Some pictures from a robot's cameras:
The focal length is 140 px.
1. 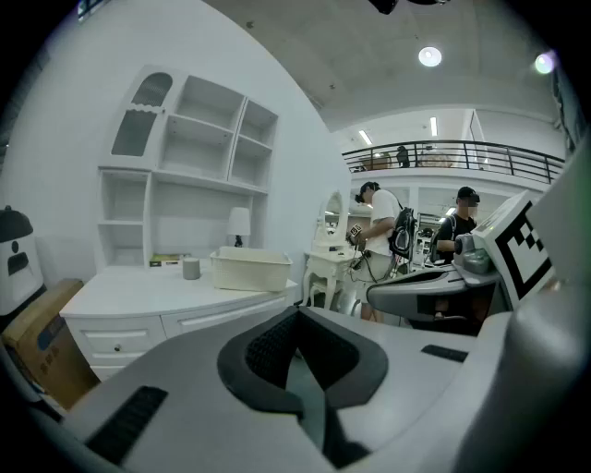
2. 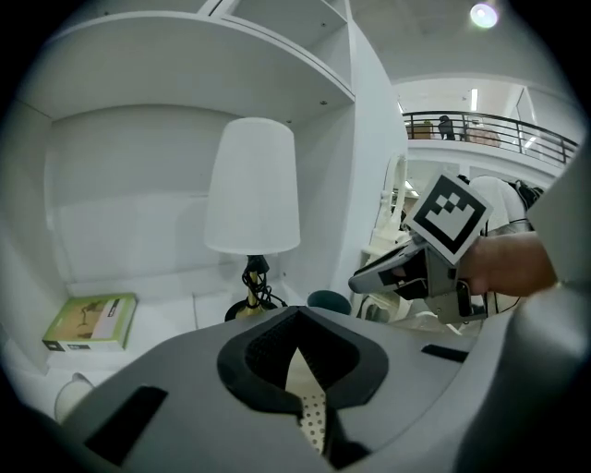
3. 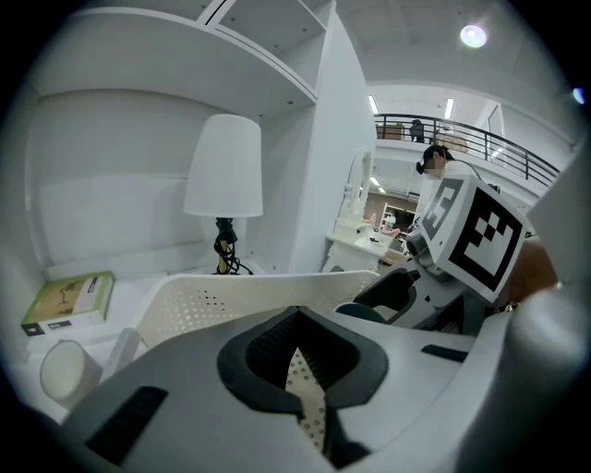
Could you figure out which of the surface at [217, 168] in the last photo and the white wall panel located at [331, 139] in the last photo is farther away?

white wall panel located at [331, 139] in the last photo

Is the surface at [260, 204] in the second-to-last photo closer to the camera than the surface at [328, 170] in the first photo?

yes

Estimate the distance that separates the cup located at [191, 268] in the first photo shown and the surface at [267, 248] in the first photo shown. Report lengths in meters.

0.5

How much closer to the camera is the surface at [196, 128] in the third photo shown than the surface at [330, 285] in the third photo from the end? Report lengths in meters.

1.1

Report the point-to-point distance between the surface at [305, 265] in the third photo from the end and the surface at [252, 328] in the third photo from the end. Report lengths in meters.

1.7

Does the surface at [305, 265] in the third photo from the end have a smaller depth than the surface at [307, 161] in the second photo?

no

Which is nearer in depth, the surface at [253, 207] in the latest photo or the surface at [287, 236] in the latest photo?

surface at [253, 207] in the latest photo

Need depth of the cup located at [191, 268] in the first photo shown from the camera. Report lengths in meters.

0.6

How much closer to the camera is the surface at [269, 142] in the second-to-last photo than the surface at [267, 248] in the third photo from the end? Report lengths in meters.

0.8

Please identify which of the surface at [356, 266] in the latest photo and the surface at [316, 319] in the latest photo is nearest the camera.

surface at [316, 319] in the latest photo

